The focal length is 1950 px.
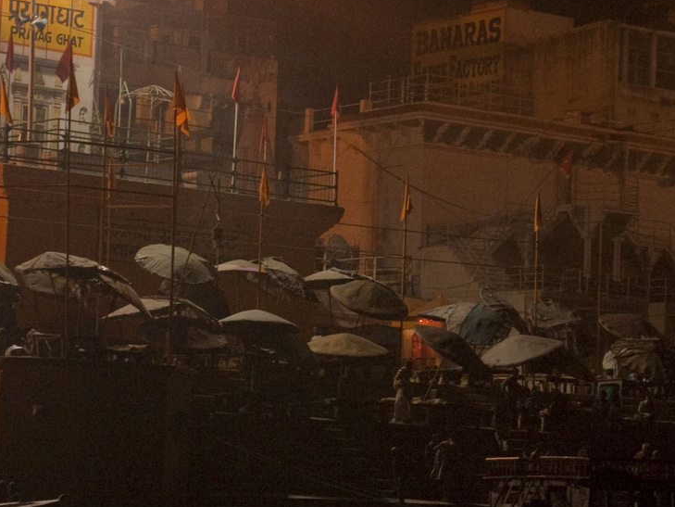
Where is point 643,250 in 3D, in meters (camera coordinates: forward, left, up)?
(64.01, -9.91, 0.10)

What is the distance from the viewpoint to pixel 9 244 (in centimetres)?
4642

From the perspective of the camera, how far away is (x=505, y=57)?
7052cm

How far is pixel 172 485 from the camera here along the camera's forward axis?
3444 cm

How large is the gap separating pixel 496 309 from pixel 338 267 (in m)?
11.9

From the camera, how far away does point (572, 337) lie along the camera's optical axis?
5216cm

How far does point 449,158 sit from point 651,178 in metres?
8.93

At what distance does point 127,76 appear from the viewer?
245ft

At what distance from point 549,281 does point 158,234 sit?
16081mm

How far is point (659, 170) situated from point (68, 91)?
2771 cm

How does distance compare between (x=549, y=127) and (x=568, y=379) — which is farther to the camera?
(x=549, y=127)

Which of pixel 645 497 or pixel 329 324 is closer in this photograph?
pixel 645 497

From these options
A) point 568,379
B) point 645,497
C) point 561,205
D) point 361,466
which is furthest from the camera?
point 561,205

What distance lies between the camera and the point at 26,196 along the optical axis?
154 ft

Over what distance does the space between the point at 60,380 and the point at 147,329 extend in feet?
28.6

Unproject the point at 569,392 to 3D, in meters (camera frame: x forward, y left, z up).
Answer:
(50.11, -5.90, -3.53)

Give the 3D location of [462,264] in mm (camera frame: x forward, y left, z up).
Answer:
(60966, -3876, -343)

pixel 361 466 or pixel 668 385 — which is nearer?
pixel 361 466

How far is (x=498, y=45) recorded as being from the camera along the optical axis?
7094 cm

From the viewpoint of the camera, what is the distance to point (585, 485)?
30.5m

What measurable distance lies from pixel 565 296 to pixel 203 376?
2342 centimetres

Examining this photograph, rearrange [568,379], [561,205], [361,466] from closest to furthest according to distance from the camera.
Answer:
[361,466]
[568,379]
[561,205]

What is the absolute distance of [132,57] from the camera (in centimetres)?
7502
